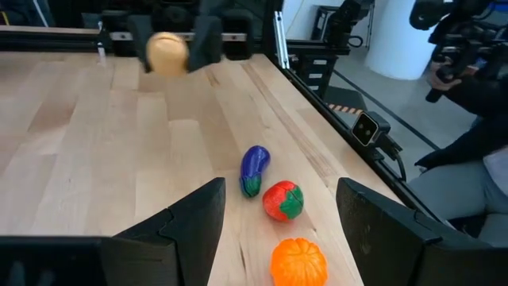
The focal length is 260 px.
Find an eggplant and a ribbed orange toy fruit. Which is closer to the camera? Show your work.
Eggplant: pixel (256, 157), depth ≈ 32.7 cm
Ribbed orange toy fruit: pixel (298, 260), depth ≈ 22.1 cm
Depths: 22.1 < 32.7
Closer: ribbed orange toy fruit
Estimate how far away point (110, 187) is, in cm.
29.8
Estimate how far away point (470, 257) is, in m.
0.045
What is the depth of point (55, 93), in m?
0.436
